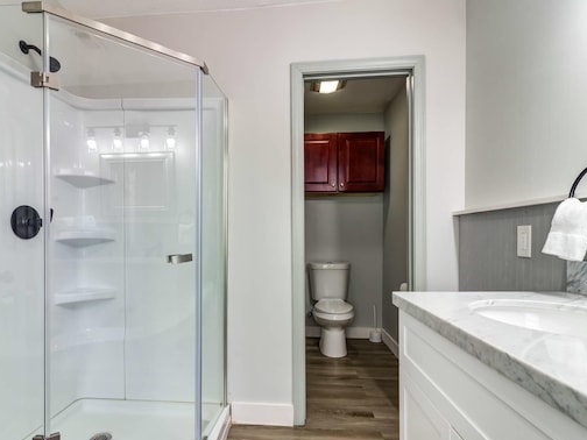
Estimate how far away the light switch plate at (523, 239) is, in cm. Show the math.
Edges: (524, 225), (524, 258)
True size ≈ 12.3 cm
Size in pixels = 258 − 225 = 33 px
Focal length ≈ 320 px
Distance = focal length × true size / size in pixels = 320 × 12.3 / 33 = 119.3 cm
